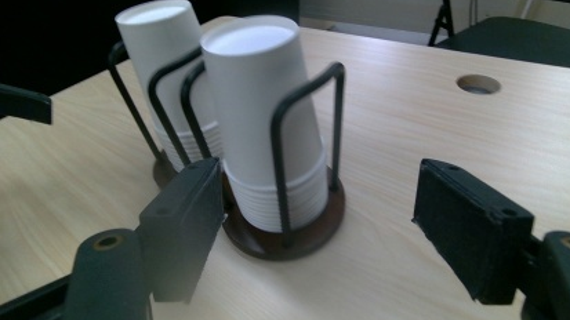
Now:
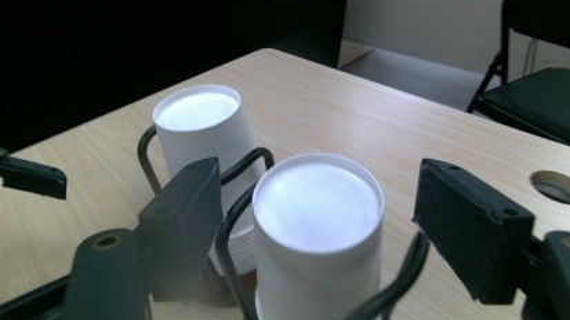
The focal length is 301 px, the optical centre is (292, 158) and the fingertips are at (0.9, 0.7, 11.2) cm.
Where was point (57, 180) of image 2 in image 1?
[42, 101]
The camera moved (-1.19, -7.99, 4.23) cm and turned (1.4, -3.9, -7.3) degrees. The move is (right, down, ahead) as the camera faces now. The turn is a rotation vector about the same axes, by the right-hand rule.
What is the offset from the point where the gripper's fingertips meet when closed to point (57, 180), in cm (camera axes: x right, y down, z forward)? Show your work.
Same point in image 1: (42, 101)
Lens distortion: small
With the camera's turn undone = (42, 101) rotated by (-1.4, 3.9, 7.3) degrees = (84, 83)
Disparity in y = 83 - 180 = -97 px
Pixels from centre = 83 - 158 = -75 px
Depth = (focal length * move down - pixels from centre * move ahead) / disparity = (301 * (-7.99) - (-75) * 4.23) / (-97) = (-2404.99 - (-317.25)) / (-97) = -2087.74 / (-97) = 21.5 cm
Right of the camera ~ -17.0 cm
Down from the camera ~ 1.6 cm
Offset = (right, down, depth) - fingertips = (-17.0, 1.6, 21.5) - (0.9, 0.7, 11.2) = (-17.9, 0.9, 10.3) cm
Would closing now pinch that exact spot? no
